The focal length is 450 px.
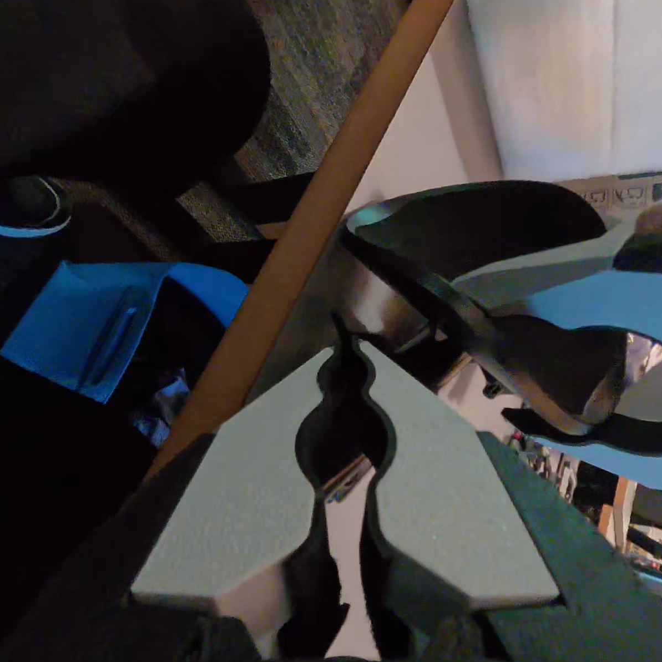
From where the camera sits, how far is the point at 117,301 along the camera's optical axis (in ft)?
2.190

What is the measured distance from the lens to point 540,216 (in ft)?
0.574

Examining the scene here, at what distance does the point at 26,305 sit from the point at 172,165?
582mm

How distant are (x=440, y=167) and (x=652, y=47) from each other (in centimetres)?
11.2

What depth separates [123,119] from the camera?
27.3 centimetres

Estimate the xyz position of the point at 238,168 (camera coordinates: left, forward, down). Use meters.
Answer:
(0.200, 1.051, -0.343)

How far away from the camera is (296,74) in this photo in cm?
122.4

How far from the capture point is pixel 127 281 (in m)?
0.686

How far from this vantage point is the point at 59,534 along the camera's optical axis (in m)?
0.210

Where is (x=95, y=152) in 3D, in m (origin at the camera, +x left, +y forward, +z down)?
(0.133, 0.276, -0.098)

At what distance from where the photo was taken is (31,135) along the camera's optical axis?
0.214 meters

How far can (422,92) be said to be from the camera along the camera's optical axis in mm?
236

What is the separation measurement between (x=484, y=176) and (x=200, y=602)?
305mm

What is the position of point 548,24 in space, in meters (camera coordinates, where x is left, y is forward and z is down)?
(-0.113, 0.249, -0.154)

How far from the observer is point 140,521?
0.072m

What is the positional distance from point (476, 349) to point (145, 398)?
627 mm
